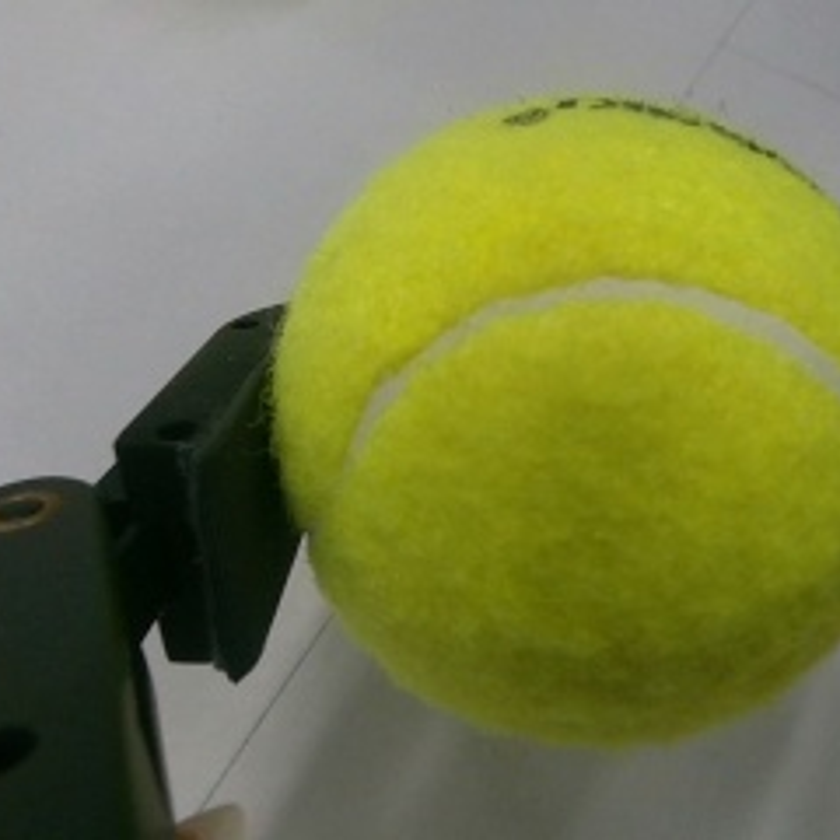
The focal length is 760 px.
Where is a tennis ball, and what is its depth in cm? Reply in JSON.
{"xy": [600, 393], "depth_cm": 6.6}
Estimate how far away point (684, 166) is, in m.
0.070
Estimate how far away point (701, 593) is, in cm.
7.0
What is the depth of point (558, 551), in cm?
7.0
